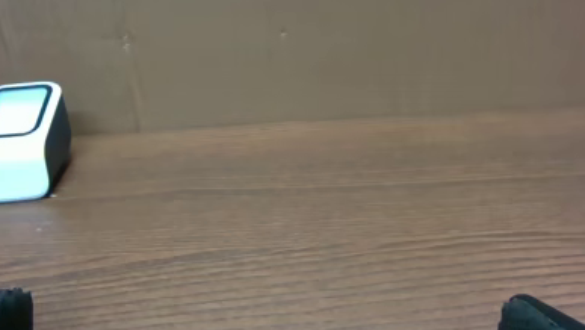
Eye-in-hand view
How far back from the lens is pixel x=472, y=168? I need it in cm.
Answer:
51.2 centimetres
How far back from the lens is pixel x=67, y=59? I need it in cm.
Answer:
58.7 centimetres
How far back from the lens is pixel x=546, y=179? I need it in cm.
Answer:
48.6 centimetres
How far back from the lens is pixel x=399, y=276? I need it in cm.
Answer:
37.3 centimetres
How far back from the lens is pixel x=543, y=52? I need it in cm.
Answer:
61.6 centimetres
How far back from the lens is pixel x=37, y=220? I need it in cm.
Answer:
45.8 centimetres
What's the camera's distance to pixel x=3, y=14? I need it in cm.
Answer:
55.6 centimetres
